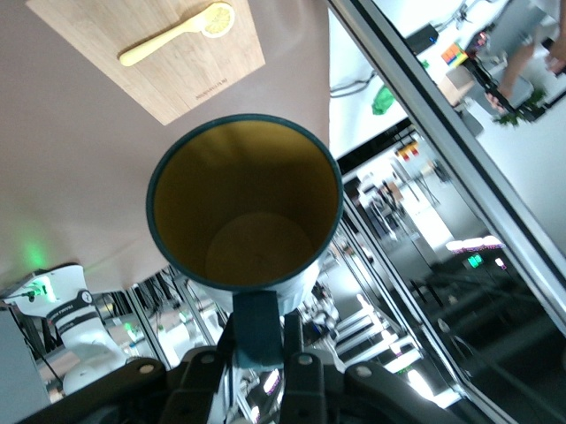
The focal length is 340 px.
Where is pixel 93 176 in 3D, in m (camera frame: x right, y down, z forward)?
(-0.409, -0.084, 0.724)

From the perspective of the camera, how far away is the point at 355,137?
1536 millimetres

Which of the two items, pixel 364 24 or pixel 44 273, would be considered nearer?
pixel 364 24

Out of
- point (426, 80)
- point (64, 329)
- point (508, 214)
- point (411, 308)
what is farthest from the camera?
point (411, 308)

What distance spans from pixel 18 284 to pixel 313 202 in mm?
1148

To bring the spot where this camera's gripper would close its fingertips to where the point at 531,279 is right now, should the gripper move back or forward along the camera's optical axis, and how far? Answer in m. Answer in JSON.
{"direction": "forward", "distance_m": 0.260}

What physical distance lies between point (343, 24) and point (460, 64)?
1.102 meters

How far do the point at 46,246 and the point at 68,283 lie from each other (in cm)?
20.2

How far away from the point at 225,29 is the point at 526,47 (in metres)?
1.439

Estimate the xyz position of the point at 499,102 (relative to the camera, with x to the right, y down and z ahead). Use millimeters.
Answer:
(849, -450, 1352)

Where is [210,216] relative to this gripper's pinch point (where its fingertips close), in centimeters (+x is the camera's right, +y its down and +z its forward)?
(-3.3, -6.2, 3.1)

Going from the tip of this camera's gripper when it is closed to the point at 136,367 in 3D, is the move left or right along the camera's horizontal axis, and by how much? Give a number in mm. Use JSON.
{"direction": "left", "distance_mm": 38}

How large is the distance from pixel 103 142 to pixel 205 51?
264 mm

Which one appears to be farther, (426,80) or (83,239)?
(83,239)

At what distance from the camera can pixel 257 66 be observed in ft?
2.236

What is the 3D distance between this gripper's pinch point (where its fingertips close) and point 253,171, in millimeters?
87

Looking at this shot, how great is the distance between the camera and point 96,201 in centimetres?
82.3

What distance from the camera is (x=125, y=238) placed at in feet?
3.636

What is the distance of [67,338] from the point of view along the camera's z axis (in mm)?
985

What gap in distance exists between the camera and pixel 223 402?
0.113 metres

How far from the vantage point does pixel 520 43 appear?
4.633ft

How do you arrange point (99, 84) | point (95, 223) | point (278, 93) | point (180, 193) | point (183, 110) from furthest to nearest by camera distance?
point (95, 223)
point (278, 93)
point (183, 110)
point (99, 84)
point (180, 193)

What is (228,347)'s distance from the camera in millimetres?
129

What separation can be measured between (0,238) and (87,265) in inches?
16.55

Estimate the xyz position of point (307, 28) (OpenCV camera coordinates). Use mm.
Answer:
(42, -368, 669)

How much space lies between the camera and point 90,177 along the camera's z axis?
2.366 feet

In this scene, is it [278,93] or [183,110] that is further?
[278,93]
